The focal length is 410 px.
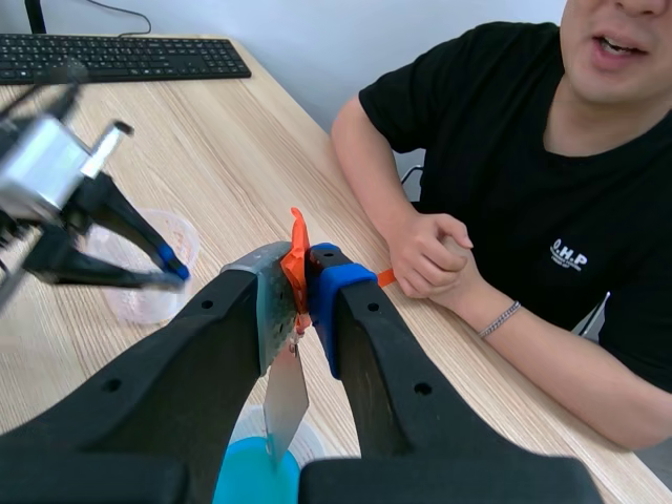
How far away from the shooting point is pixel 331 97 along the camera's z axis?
0.94 metres

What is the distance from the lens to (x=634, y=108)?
430 millimetres

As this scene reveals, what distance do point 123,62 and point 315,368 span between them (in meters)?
0.60

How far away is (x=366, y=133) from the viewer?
650 millimetres

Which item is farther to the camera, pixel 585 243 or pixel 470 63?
pixel 470 63

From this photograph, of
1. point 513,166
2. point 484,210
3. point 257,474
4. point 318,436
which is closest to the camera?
point 257,474

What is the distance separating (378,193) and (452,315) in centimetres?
20.0

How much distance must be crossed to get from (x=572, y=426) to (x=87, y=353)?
0.54 m

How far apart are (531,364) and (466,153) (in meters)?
0.30

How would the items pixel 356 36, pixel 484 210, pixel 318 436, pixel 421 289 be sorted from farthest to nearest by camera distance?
pixel 356 36 → pixel 484 210 → pixel 421 289 → pixel 318 436

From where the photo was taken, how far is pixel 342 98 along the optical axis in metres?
0.94

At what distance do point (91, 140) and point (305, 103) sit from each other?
1.659 ft

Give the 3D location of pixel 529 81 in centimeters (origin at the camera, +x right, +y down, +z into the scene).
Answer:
(23.9, -21.5, 52.1)

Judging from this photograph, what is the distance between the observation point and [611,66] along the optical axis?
383 mm

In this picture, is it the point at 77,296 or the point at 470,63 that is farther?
the point at 470,63

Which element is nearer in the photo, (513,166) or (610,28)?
(610,28)

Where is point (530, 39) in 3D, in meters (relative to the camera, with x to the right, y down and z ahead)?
(0.243, -0.271, 0.524)

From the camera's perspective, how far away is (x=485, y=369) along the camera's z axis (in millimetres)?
506

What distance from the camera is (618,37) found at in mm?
358

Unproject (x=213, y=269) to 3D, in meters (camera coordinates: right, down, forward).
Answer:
(-0.152, 0.023, 0.484)

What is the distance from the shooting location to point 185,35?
32.93 inches

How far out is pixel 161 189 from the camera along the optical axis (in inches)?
21.16

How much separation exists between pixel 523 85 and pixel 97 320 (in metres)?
0.57
